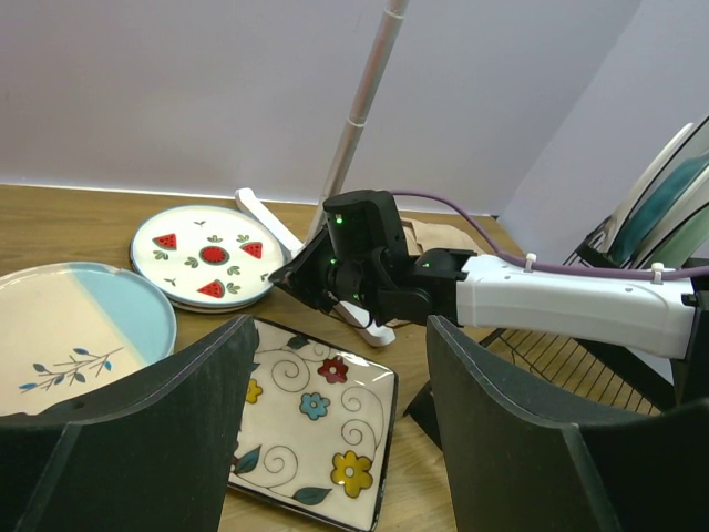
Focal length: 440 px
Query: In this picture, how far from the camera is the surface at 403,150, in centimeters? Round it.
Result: 84 centimeters
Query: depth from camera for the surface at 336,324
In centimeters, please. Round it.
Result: 63 centimeters
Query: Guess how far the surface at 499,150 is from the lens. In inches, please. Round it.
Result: 37 inches
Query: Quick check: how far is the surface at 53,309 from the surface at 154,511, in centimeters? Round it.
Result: 48 centimeters
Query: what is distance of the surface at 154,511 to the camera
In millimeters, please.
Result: 78 millimeters
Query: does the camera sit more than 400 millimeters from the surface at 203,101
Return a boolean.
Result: true
